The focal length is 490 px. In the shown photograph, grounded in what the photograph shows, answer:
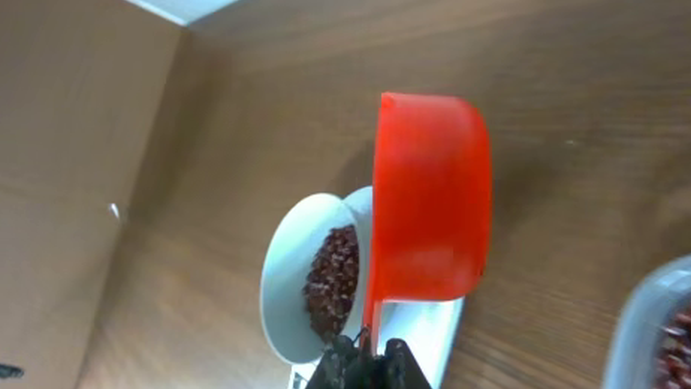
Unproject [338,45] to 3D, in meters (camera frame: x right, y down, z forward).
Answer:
(-0.007, -0.171, 0.556)

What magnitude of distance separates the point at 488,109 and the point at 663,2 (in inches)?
5.14

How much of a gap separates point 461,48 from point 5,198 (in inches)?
35.59

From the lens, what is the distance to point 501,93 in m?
0.358

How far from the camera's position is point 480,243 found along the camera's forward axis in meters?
0.113

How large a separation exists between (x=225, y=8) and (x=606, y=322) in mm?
830

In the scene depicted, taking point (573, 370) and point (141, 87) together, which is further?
point (141, 87)

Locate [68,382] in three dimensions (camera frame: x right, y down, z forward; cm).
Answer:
(-55.8, 37.9, 102.0)

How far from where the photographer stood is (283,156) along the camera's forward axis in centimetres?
58.9

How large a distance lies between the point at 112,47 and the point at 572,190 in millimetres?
977

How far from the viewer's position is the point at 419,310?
1.060 ft

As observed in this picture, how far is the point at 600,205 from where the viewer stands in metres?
0.280

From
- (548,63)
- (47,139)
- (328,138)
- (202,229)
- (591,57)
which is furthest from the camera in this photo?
(47,139)

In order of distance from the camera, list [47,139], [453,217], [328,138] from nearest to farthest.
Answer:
[453,217], [328,138], [47,139]

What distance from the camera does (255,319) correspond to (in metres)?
0.550

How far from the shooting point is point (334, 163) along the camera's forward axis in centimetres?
50.4

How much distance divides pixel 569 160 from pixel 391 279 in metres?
0.237

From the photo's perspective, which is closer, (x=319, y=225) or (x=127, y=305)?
(x=319, y=225)

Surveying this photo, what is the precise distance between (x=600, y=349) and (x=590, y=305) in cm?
2.4

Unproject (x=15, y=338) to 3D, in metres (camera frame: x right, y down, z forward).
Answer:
(-0.624, 0.274, 0.963)

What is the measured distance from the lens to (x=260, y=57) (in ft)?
2.334

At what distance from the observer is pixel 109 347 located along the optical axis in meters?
0.915
